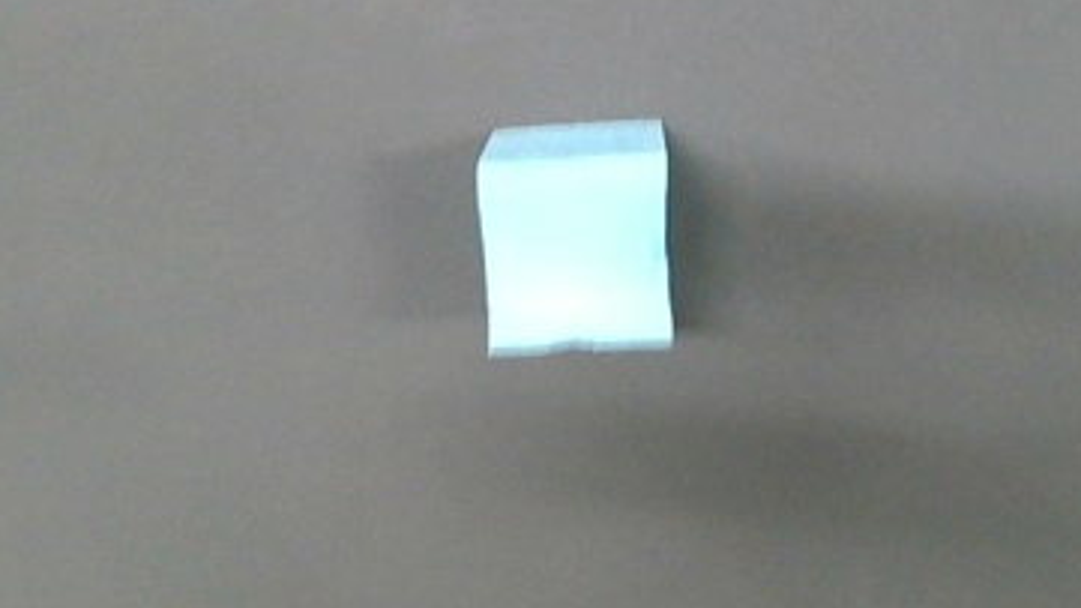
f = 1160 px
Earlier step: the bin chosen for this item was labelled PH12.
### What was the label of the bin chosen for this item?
PH12

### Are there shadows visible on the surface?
Yes, there are

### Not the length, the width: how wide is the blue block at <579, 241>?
6.2 cm

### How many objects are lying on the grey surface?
Just one

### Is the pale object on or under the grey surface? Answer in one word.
On

